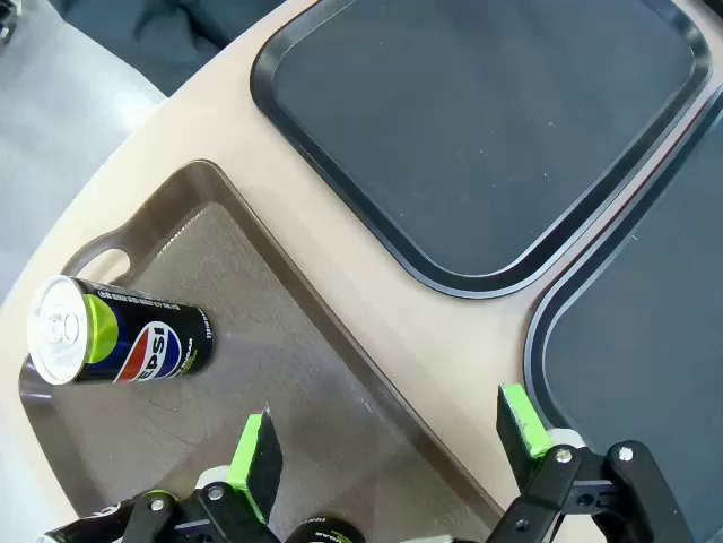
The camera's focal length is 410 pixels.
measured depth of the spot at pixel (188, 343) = 0.227 m
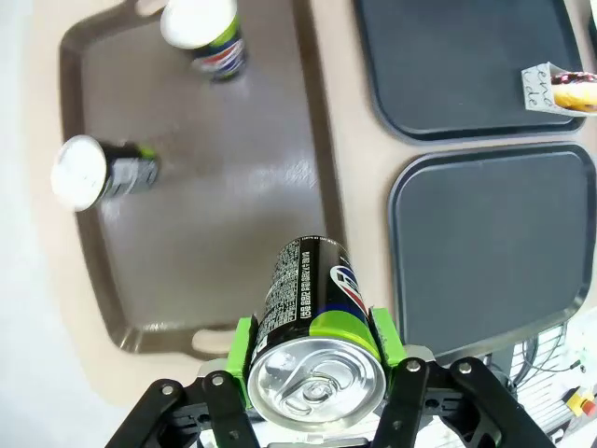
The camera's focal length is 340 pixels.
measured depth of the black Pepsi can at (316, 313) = 0.119 m
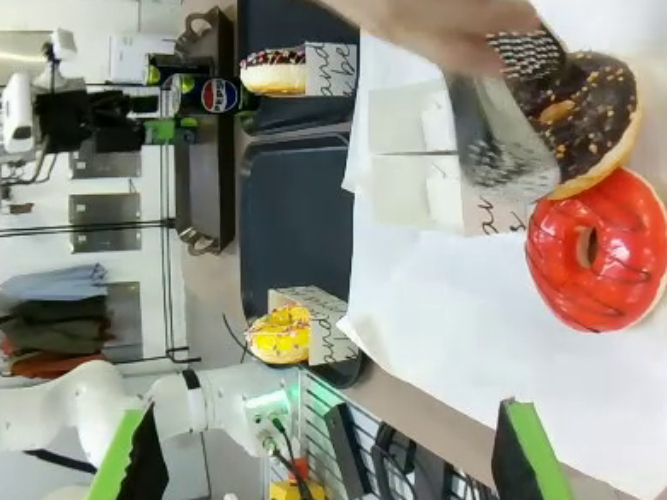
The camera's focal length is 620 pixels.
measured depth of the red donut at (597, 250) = 0.310 m
